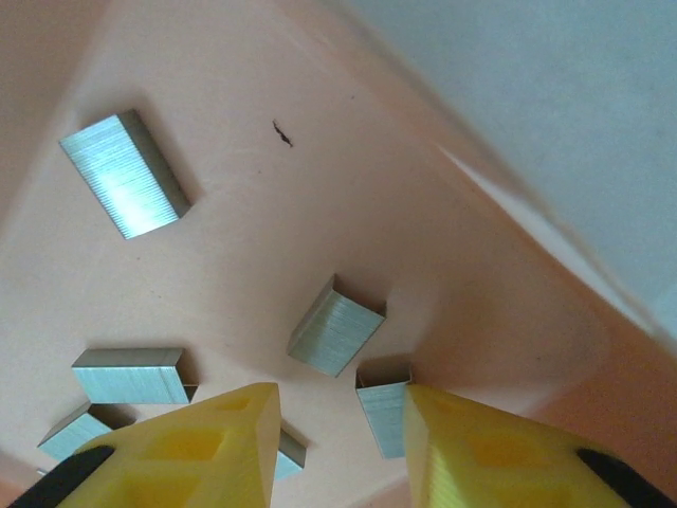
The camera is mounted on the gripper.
The camera is separated from the spot at pixel (426, 481) by 7.3 cm.
In the real scene, the spot at pixel (496, 234) and the tray at (349, 127) are separated by 3.2 cm, point to point.
In this image, the depth of the tray at (349, 127) is roughly 6.8 cm.
The camera sees the spot at pixel (514, 20) at a depth of 5.9 cm.
